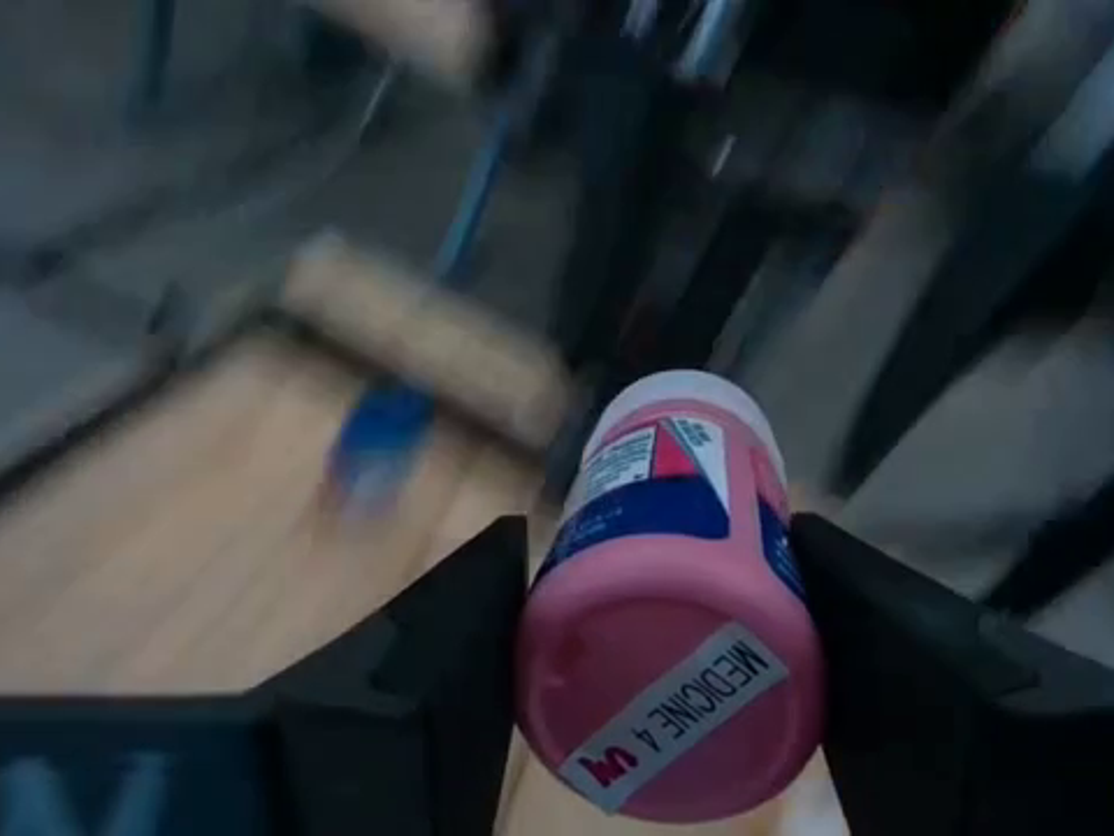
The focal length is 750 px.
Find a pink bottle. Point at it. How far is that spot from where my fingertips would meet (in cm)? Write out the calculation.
Where the fingertips would meet: at (657, 557), depth ≈ 11.0 cm
Pink bottle: at (667, 653), depth ≈ 7.9 cm
Forward = object depth - fingertip depth = 7.9 - 11.0 = -3.1 cm
Right of the fingertips ≈ -0.2 cm
Down from the fingertips ≈ 0.5 cm
Total distance = √(forward² + right² + down²) = √((-3.1)² + (-0.2)² + 0.5²) = 3.1 cm
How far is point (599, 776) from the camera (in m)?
0.086
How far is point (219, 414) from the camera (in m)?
0.643
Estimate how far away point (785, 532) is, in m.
0.096
